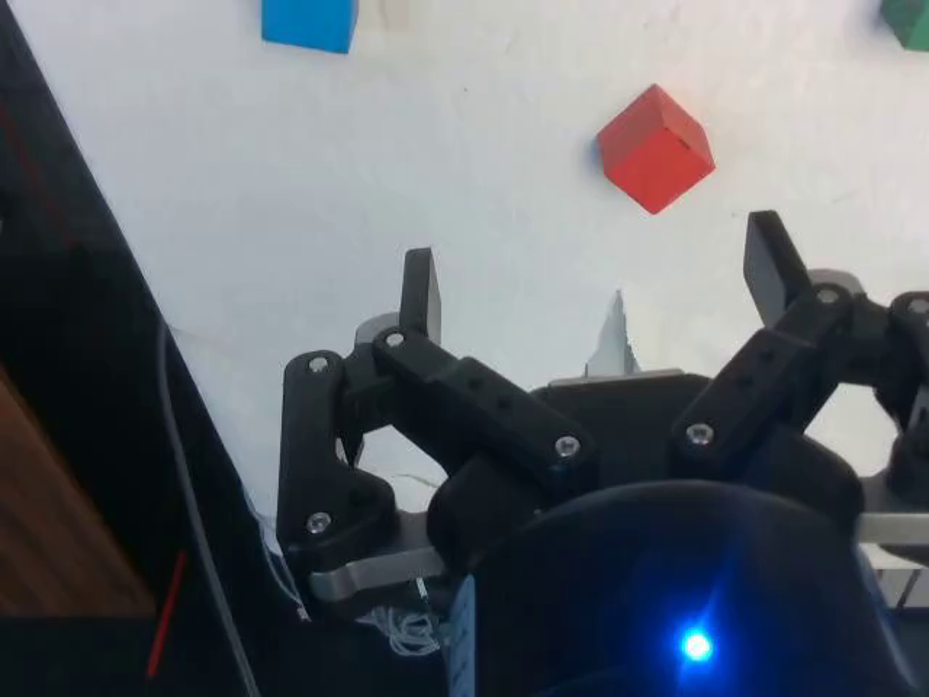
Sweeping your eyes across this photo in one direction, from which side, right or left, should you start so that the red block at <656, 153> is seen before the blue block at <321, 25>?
Right
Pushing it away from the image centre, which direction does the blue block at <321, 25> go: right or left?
Left
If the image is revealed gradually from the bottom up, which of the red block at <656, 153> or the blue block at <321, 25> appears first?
The red block
